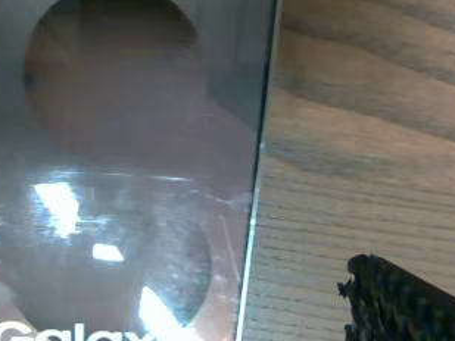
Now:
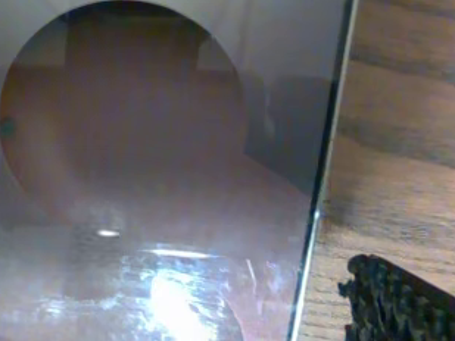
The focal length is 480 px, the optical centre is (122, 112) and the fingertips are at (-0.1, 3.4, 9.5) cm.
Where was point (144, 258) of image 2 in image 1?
[132, 184]
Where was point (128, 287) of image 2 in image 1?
[120, 206]
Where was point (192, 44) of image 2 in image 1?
[167, 15]
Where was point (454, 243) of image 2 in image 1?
[375, 177]
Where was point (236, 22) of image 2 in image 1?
out of view
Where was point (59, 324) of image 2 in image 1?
[66, 237]
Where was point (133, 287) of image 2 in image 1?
[123, 206]
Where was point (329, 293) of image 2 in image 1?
[278, 220]
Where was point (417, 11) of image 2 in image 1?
out of view
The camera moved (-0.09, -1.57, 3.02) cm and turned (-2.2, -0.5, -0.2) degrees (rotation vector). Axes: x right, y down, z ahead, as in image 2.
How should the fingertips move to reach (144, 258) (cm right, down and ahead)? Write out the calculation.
In image 1: (132, 184)
Lens distortion: small
Without the rotation = (132, 184) rotated by (2.2, 0.5, 0.2) degrees = (136, 165)
Disparity in y = 165 − 258 = -93 px
Pixels from centre = 165 − 112 = 53 px
Depth = (focal length × move down − pixels from centre × move ahead) / disparity = (480 × (-1.57) − 53 × 3.02) / (-93) = (-753.6 − 160.06) / (-93) = -913.66 / (-93) = 9.8 cm
Right of the camera = (x − centre x) × depth / focal length = (144 − 122) × 9.8 / 480 = 0.4 cm
Down from the camera = (y − centre y) × depth / focal length = (258 − 112) × 9.8 / 480 = 3.0 cm
From the fingertips = (right, down, depth) − fingertips = (0.4, 3.0, 9.8) − (-0.1, 3.4, 9.5) = (0.5, -0.4, 0.3) cm
Is that point where the fingertips would close? yes
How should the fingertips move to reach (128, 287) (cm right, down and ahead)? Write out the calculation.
In image 1: (120, 206)
Lens distortion: small
Without the rotation = (120, 206) rotated by (2.2, 0.5, 0.2) degrees = (124, 187)
Disparity in y = 187 − 287 = -100 px
Pixels from centre = 187 − 112 = 75 px
Depth = (focal length × move down − pixels from centre × move ahead) / disparity = (480 × (-1.57) − 75 × 3.02) / (-100) = (-753.6 − 226.5) / (-100) = -980.1 / (-100) = 9.8 cm
Right of the camera = (x − centre x) × depth / focal length = (128 − 122) × 9.8 / 480 = 0.1 cm
Down from the camera = (y − centre y) × depth / focal length = (287 − 112) × 9.8 / 480 = 3.6 cm
From the fingertips = (right, down, depth) − fingertips = (0.1, 3.6, 9.8) − (-0.1, 3.4, 9.5) = (0.2, 0.2, 0.3) cm
Is that point where the fingertips would close? yes
